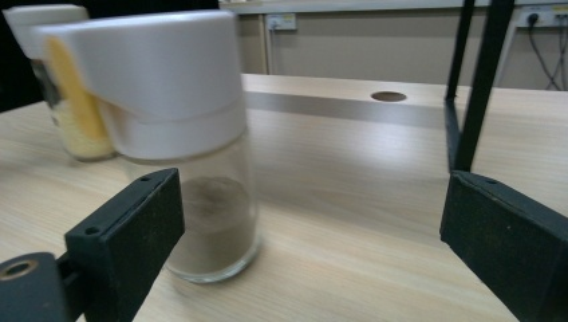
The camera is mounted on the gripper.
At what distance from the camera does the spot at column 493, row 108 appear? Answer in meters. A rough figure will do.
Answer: 0.44 meters
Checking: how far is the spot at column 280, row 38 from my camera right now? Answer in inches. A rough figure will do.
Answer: 61 inches
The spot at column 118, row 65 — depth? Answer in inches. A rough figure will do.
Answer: 4 inches
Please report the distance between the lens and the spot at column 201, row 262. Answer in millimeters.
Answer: 172 millimeters
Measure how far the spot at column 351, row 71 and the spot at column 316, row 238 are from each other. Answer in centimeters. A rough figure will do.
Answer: 137 centimeters
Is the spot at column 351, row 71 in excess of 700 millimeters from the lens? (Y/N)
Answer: Y
